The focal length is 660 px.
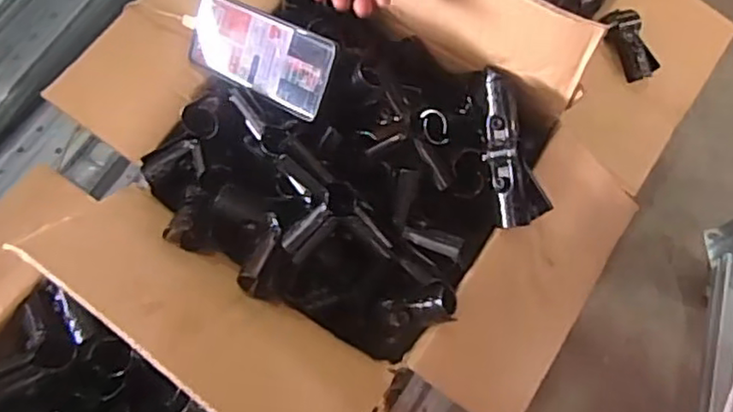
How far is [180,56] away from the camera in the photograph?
64.9cm

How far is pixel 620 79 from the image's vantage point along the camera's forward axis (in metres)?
0.715

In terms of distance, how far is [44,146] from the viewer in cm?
84.3

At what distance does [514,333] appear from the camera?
2.006 ft

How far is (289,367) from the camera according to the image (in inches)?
20.77

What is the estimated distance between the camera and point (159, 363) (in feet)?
1.577

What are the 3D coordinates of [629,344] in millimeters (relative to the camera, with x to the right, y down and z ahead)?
(337, 173, 866)

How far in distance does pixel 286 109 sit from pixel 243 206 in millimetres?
98

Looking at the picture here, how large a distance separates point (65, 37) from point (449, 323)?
0.627 m

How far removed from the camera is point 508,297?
0.600 meters

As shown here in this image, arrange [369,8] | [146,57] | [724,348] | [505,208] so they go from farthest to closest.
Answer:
[724,348] → [146,57] → [505,208] → [369,8]

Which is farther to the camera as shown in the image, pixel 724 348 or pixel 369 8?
pixel 724 348

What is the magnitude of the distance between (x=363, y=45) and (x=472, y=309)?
27.8cm

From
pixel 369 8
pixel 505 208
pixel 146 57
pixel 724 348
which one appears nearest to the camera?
pixel 369 8

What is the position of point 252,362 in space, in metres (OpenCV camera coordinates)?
(-0.087, 0.117, 0.515)

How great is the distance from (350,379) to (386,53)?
1.031ft

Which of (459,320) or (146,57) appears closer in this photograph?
(459,320)

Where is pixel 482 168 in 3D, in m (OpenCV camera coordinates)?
(0.105, -0.036, 0.591)

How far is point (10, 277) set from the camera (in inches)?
24.14

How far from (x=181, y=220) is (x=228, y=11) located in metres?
0.205

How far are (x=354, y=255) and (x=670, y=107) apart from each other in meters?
0.396

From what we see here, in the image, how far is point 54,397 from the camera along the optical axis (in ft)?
1.947

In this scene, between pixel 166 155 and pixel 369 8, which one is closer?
pixel 369 8
